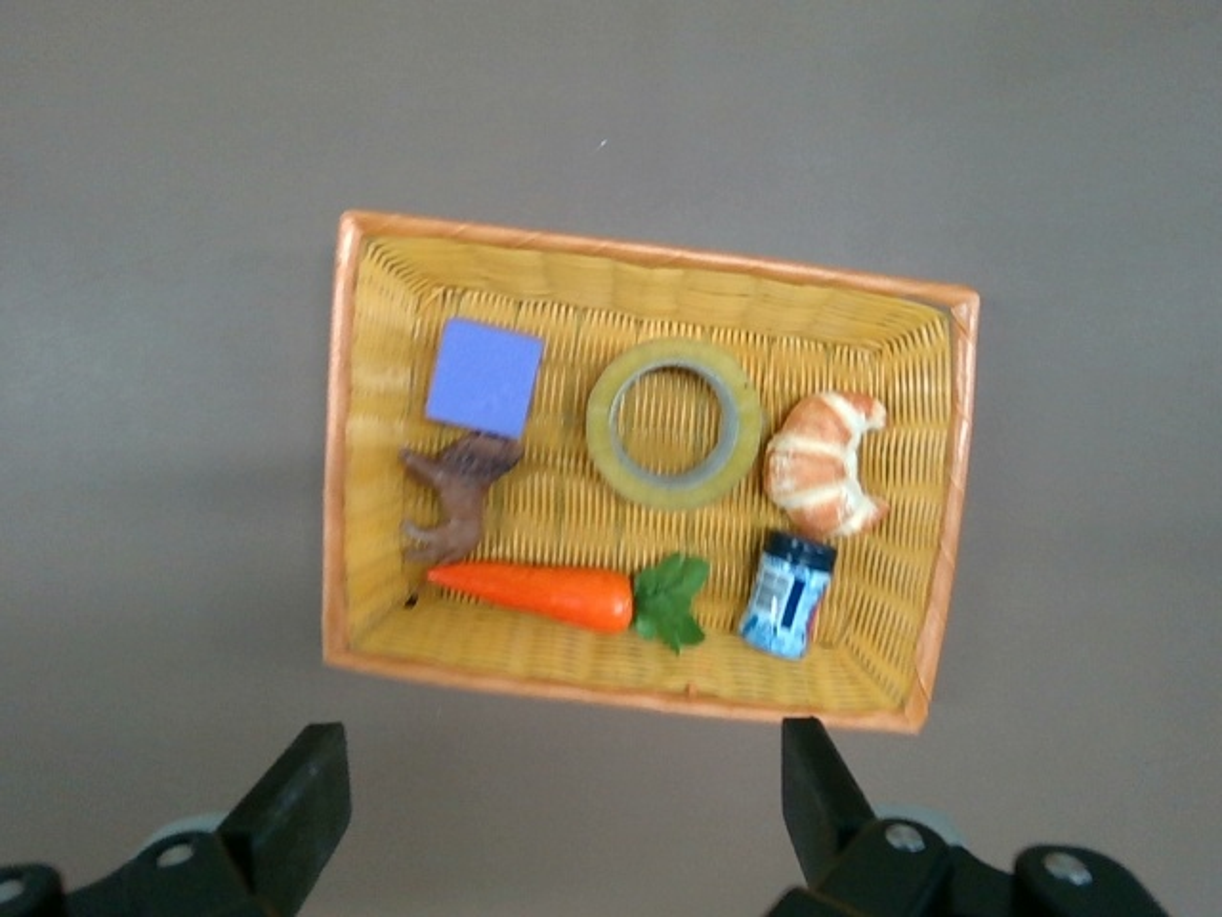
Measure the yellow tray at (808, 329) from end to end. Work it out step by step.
Actual span ≈ 39.6 cm
Edge pixels: (326, 439), (961, 513)
Apparent span = √((961 − 326)² + (513 − 439)²) = 639 px
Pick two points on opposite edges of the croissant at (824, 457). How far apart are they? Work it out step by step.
Actual span ≈ 9.4 cm
Edge pixels: (823, 394), (826, 537)
Apparent span = √((826 − 823)² + (537 − 394)²) = 143 px
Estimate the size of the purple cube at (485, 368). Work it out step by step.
Actual span ≈ 6.3 cm
Edge pixels: (471, 429), (495, 327)
Apparent span = √((495 − 471)² + (429 − 327)²) = 105 px
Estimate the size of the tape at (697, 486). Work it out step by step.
Actual span ≈ 11.2 cm
Edge pixels: (587, 424), (762, 424)
Apparent span = 762 − 587 = 175 px
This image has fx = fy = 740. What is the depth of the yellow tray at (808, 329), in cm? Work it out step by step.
Distance = focal length × actual span / apparent span = 740 × 39.6 / 639 = 45.9 cm
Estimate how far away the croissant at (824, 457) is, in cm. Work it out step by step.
Distance = focal length × actual span / apparent span = 740 × 9.4 / 143 = 48.6 cm
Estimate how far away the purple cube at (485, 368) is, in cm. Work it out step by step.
Distance = focal length × actual span / apparent span = 740 × 6.3 / 105 = 44.4 cm
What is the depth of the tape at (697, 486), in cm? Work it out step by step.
Distance = focal length × actual span / apparent span = 740 × 11.2 / 175 = 47.4 cm
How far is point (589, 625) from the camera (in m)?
0.503
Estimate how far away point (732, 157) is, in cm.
50.3
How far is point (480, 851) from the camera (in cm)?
53.9
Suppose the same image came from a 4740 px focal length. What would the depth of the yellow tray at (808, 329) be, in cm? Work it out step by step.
Distance = focal length × actual span / apparent span = 4740 × 39.6 / 639 = 293.7 cm
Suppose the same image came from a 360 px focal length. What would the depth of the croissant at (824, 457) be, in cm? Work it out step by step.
Distance = focal length × actual span / apparent span = 360 × 9.4 / 143 = 23.7 cm
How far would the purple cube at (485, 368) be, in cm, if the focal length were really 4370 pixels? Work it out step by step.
Distance = focal length × actual span / apparent span = 4370 × 6.3 / 105 = 262.2 cm
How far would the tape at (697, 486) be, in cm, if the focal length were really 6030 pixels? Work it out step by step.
Distance = focal length × actual span / apparent span = 6030 × 11.2 / 175 = 385.9 cm
